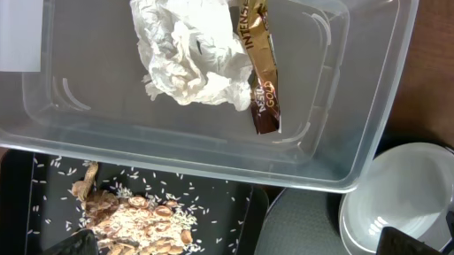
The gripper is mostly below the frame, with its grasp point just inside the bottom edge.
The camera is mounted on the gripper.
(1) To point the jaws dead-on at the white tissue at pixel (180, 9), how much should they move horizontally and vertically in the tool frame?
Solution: To center the white tissue at pixel (180, 9) on the tool axis, the gripper moves 5.5cm left and 6.6cm up.
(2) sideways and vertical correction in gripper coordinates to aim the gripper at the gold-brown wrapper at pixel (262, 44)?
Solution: To center the gold-brown wrapper at pixel (262, 44) on the tool axis, the gripper moves 2.1cm right and 3.4cm up.
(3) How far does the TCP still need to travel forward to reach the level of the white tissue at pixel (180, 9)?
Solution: I'd say 21.7cm.
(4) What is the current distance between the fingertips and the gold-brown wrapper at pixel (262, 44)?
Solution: roughly 22.8cm
